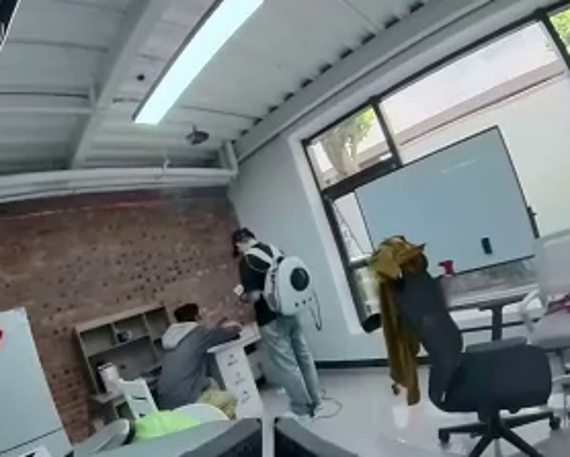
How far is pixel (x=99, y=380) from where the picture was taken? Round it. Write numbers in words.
two hundred fourteen centimetres
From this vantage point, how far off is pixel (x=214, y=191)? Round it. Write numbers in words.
three hundred ninety-one centimetres
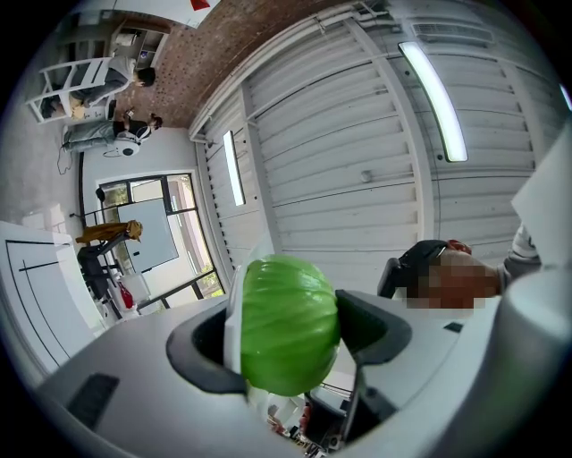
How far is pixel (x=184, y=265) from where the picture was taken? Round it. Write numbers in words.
two hundred seventy-six centimetres
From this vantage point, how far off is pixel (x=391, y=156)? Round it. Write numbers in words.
one hundred eleven centimetres
